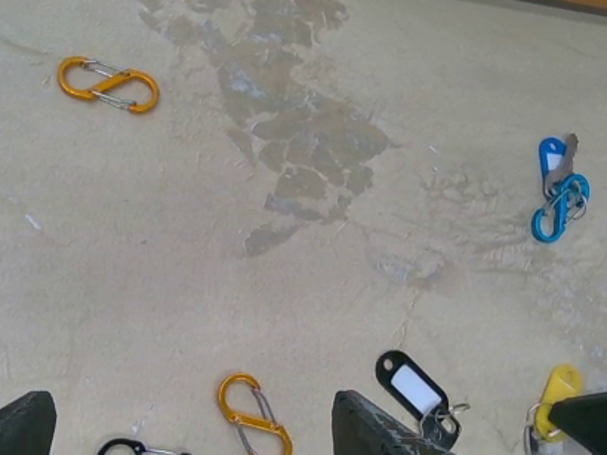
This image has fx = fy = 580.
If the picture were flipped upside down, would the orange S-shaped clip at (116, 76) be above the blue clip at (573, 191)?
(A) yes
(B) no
(B) no
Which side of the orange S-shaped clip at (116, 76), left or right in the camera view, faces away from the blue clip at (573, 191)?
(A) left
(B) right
(A) left
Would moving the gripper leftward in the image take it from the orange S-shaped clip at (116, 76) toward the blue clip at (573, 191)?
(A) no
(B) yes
(A) no
